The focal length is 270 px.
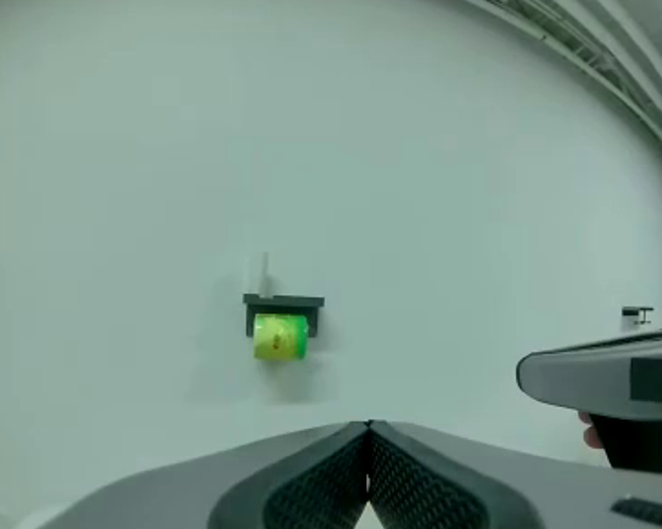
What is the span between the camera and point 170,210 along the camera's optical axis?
0.645m

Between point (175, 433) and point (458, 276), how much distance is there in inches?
35.00

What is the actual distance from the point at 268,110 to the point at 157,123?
30.3 cm

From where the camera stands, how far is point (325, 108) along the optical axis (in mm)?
746

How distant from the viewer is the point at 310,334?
669mm

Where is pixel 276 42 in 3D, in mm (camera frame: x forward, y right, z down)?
(745, -189, -692)

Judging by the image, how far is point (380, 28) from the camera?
83.0 centimetres

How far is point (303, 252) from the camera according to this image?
69.2cm

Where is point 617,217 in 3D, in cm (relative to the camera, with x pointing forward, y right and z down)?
(101.9, 152.6, -28.6)

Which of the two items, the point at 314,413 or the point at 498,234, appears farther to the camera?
the point at 498,234

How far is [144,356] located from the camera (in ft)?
1.963

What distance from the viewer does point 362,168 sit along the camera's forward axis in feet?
2.446

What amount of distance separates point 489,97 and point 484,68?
0.162 meters

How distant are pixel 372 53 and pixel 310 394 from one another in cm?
107.1

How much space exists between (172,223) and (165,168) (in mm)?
147

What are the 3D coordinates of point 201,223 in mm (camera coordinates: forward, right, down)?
(655, -317, -102)

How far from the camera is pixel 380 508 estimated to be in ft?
0.271

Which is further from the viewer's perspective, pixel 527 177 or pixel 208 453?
pixel 527 177

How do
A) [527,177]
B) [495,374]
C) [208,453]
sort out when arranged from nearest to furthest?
[208,453], [495,374], [527,177]

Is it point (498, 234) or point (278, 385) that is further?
point (498, 234)

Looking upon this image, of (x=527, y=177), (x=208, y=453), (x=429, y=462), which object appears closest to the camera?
(x=429, y=462)

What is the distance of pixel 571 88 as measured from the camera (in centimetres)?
106.8

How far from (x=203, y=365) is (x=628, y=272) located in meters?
1.973
